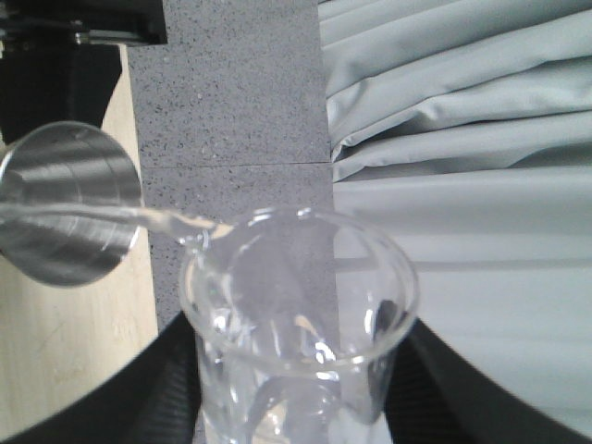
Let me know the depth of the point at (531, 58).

The point at (531, 58) sits about 0.447 metres away.

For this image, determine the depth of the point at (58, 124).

Its depth is about 0.127 metres.

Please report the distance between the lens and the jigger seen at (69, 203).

The camera is 0.140 metres from the jigger seen at (69, 203).

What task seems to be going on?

Pouring from one cup into another

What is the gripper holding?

It is holding a clear, cup-like container.

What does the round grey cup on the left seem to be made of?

It seems to be made of shiny metal.

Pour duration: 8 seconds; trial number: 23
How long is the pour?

8 seconds

